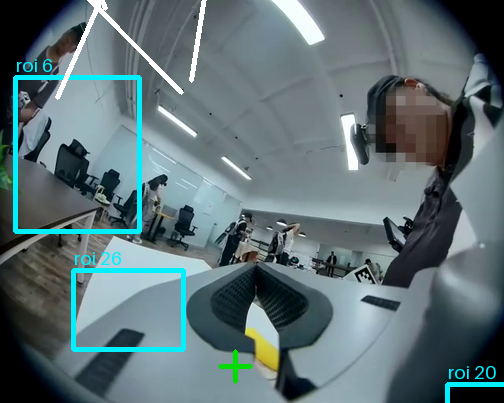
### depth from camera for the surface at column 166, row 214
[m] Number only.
2.76

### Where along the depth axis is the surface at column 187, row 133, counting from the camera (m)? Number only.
3.70

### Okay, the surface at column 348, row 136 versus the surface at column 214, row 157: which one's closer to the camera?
surface at column 348, row 136

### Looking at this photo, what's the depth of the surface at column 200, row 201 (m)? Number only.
4.22

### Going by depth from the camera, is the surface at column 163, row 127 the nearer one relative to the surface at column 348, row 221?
No

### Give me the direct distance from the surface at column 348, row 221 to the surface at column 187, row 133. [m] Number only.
6.00

